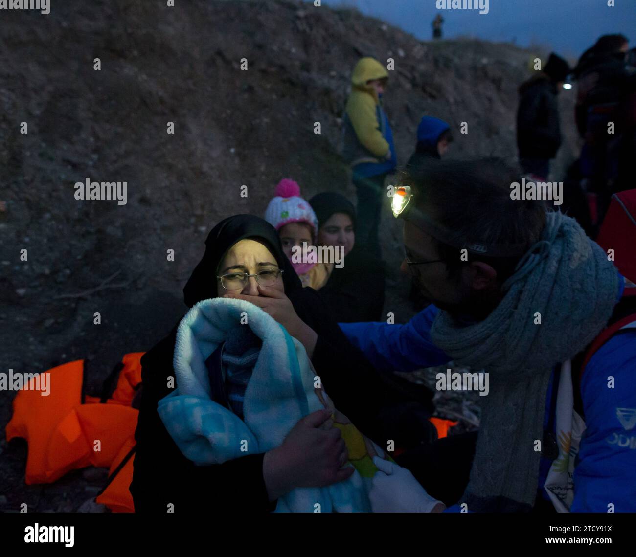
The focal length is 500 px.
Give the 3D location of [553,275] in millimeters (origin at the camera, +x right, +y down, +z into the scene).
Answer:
(730, -9, 1558)

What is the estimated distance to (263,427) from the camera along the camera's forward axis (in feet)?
5.95

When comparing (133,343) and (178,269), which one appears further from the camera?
(178,269)

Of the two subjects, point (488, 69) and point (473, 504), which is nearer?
point (473, 504)

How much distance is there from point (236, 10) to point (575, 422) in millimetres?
10040

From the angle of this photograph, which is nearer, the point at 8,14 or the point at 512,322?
the point at 512,322

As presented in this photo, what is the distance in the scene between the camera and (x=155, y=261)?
620 centimetres

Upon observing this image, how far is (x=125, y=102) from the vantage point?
724 centimetres

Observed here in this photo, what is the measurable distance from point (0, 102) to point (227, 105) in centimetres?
343

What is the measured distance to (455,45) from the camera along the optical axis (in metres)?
15.6

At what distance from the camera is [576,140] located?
1727 cm

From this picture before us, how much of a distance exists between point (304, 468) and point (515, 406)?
0.76 m

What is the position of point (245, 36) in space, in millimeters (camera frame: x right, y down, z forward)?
(-1353, -4532, 9422)

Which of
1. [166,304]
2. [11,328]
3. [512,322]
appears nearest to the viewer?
[512,322]

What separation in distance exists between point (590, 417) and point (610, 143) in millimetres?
5006

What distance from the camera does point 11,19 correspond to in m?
6.80

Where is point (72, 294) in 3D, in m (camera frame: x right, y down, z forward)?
(-2.62, 0.17, 5.36)

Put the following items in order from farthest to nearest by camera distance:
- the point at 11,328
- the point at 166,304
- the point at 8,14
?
the point at 8,14 > the point at 166,304 > the point at 11,328

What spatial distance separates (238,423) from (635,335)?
1.29 metres

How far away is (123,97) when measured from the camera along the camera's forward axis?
7238 mm

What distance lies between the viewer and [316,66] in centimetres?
1006

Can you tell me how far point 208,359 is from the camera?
1941 millimetres
